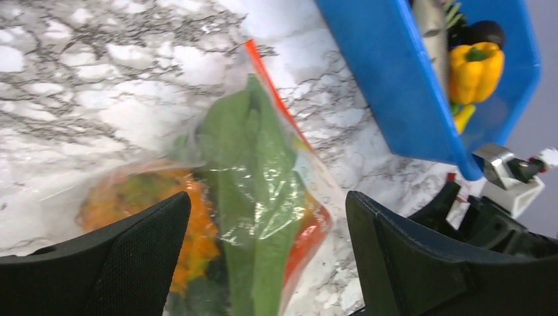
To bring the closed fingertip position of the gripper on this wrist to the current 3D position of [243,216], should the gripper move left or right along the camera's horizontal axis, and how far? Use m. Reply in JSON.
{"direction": "left", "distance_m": 0.022}

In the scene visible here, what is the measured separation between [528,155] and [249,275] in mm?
710

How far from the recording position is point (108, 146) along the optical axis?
0.262 meters

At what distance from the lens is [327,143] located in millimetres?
398

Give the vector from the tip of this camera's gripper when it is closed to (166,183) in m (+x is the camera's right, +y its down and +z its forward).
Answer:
(-0.087, -0.001, 0.084)

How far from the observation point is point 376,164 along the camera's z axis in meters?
0.451

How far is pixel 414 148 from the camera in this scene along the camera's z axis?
16.34 inches

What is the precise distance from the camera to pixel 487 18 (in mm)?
469

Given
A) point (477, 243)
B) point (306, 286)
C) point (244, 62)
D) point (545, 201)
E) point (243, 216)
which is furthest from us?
point (545, 201)

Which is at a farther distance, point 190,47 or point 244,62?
point 244,62

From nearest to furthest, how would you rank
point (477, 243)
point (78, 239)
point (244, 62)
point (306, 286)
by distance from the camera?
point (78, 239) → point (477, 243) → point (244, 62) → point (306, 286)

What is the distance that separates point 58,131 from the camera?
0.796ft

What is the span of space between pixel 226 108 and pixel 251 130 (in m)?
0.031

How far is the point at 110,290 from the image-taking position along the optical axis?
0.263 feet

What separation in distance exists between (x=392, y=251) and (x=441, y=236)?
16 millimetres

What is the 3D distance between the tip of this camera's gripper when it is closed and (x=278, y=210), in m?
0.084

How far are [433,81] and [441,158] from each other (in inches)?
4.74

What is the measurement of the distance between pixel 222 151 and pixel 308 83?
197 mm

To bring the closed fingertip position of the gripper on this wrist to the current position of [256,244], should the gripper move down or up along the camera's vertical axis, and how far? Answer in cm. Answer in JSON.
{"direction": "down", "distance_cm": 4.6}

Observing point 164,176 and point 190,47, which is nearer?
point 164,176

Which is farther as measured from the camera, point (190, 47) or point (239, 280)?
point (190, 47)

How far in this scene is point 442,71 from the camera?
1.263 feet

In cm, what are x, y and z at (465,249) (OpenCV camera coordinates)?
(4.9, 2.3, 7.6)

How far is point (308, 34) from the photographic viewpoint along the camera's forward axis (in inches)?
15.03

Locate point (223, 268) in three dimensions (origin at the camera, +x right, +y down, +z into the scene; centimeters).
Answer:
(-4.6, 8.5, 22.6)

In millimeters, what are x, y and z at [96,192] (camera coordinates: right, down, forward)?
(-163, 27, 248)

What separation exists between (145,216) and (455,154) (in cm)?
35.9
